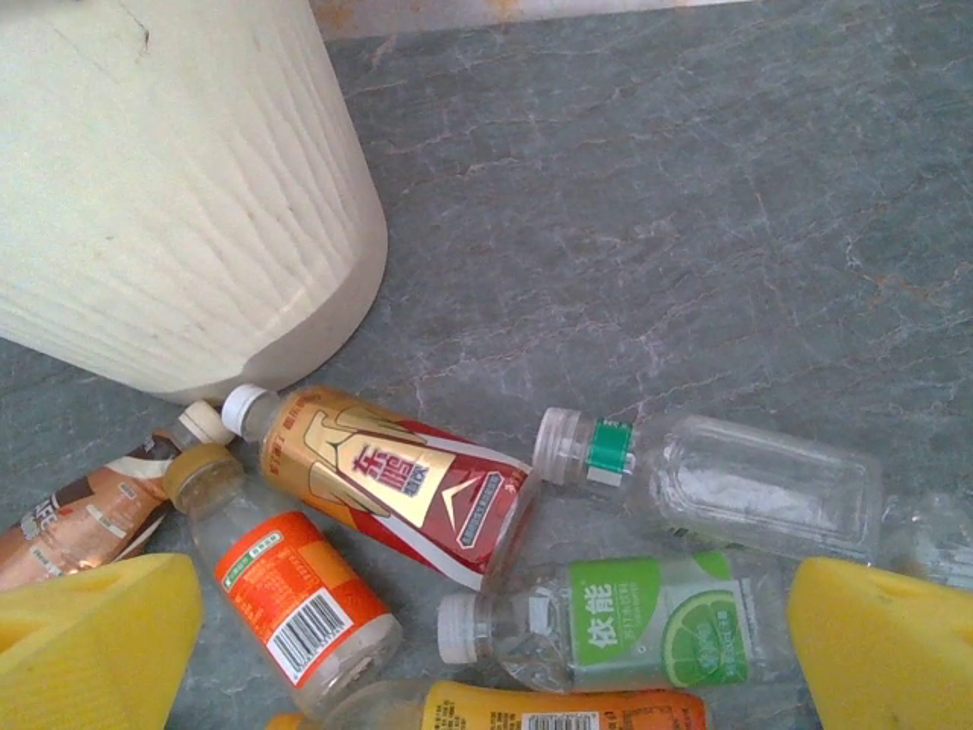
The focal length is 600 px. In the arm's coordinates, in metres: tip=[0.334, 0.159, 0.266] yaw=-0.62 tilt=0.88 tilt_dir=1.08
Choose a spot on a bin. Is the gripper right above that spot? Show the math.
Bin: at (169, 183)
Spot straight below the gripper: (560, 608)
Offset right in the picture: about -0.131 m
Offset up in the picture: about 0.145 m
Picture right, in the arm's axes = (cos(yaw), sin(yaw)) = (cos(-0.62), sin(-0.62)) = (0.814, -0.581)
Picture up, in the arm's axes = (-sin(yaw), cos(yaw)) = (0.581, 0.814)
Move = offset right * picture right + offset up * picture up = -0.131 * (0.814, -0.581) + 0.145 * (0.581, 0.814) = (-0.022, 0.194) m
New position = tip + move = (0.334, 0.159) + (-0.022, 0.194) = (0.312, 0.353) m
Distance to move = sqrt((-0.022)^2 + 0.194^2) = 0.195 m
Lined up (within 0.02 m)? 0.195 >= 0.02, so no
